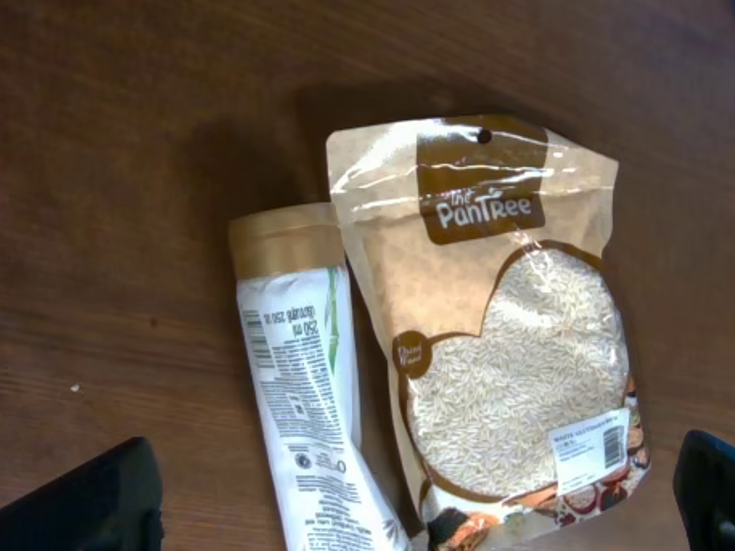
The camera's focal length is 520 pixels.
> Do we move right or left to line up with the PanTree rice pouch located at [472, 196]?
Right.
> Forward gap along the gripper's pointing direction between gripper tips and the PanTree rice pouch?
19 centimetres.
